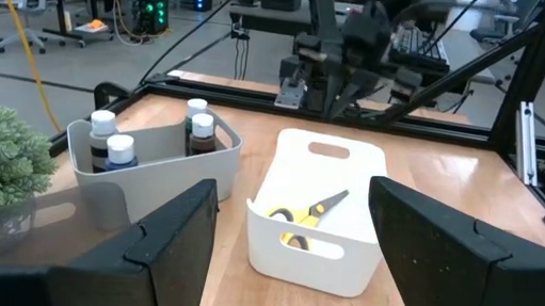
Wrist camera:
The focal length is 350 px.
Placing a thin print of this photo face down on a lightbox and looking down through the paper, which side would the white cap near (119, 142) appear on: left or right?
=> right
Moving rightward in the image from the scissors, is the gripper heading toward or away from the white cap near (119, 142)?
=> away from
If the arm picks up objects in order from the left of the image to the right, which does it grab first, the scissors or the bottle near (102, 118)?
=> the bottle
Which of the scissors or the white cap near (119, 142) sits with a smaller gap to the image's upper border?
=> the white cap
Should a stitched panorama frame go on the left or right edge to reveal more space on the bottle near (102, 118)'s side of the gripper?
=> left
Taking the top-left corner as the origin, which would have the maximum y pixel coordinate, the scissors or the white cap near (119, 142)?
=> the scissors
